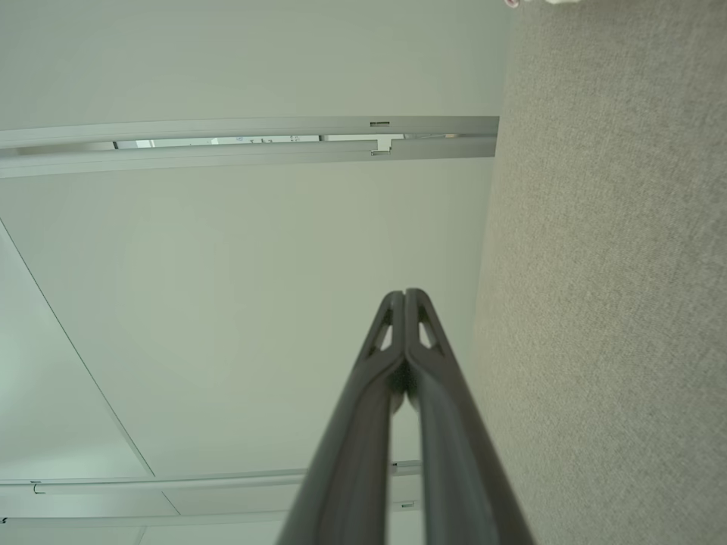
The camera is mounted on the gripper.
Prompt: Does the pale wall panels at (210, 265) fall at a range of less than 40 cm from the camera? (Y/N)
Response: N

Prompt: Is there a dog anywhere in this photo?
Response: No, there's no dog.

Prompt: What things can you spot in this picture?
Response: There are grey gripper fingers, a plain greyish-beige surface, pale panels with metal rails, and a bit of something white and pink at the top edge.

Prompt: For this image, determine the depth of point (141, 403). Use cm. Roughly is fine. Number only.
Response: 75

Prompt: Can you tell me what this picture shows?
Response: It is a sideways-looking view past a gripper's two grey fingers, with pale panels and rails on the left and a mostly bare, speckled greyish-beige surface on the right.

